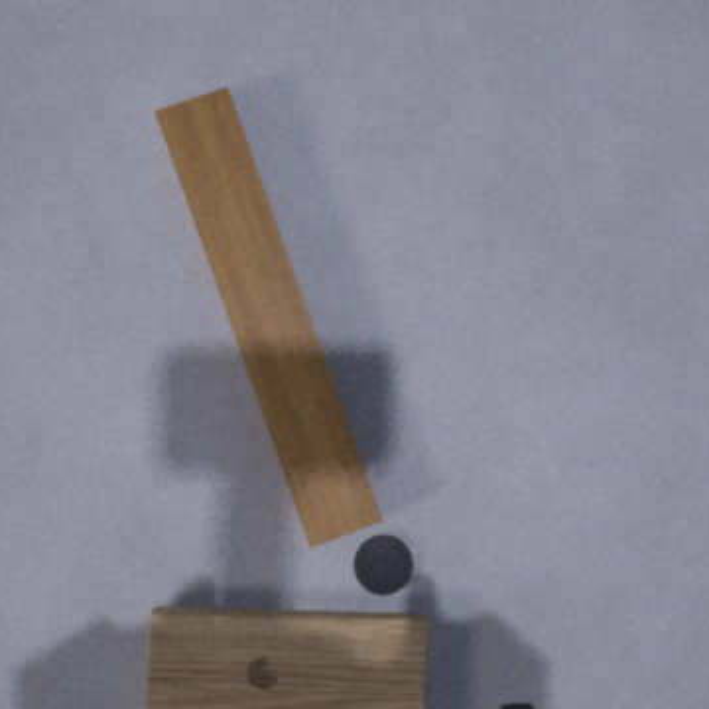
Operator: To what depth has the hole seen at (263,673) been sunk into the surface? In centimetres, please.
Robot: 0.3 centimeters.
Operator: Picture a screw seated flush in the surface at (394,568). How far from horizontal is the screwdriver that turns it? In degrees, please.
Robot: 90°.
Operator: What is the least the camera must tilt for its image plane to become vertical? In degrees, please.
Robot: 88°.
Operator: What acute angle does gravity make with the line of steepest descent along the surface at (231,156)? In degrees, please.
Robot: 90°.
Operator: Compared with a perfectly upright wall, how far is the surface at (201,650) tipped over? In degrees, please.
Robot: 90°.
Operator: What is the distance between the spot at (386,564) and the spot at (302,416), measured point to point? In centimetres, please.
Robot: 6.1 centimeters.
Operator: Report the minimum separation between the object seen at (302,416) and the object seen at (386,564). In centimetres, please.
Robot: 0.5 centimeters.
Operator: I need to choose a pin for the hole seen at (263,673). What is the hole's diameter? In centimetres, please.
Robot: 1.1 centimeters.
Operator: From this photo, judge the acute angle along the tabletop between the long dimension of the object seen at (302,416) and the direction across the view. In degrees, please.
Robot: 70°.
